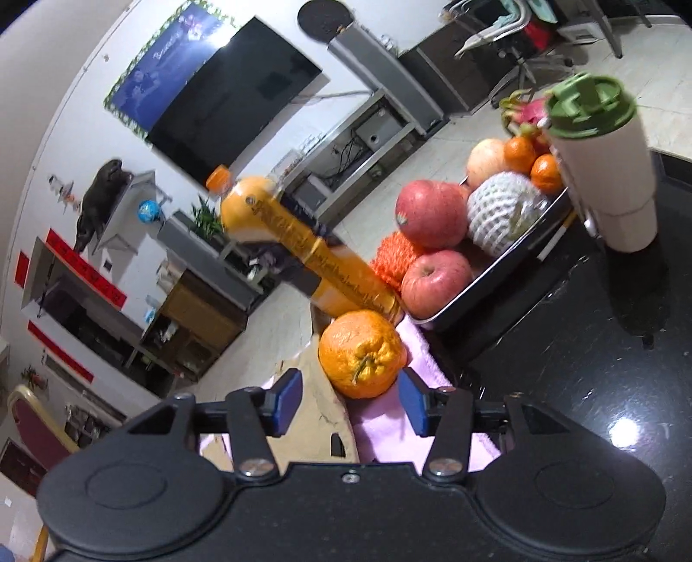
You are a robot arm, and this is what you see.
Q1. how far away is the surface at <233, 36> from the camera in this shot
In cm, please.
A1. 157.0 centimeters.

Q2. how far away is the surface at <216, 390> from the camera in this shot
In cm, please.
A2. 206.8 centimeters.

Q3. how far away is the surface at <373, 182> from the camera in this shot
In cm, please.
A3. 222.0 centimeters.

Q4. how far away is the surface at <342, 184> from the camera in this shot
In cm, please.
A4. 206.4 centimeters.

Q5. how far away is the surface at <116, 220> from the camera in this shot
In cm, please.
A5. 198.2 centimeters.

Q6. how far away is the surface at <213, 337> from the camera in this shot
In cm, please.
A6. 235.4 centimeters.

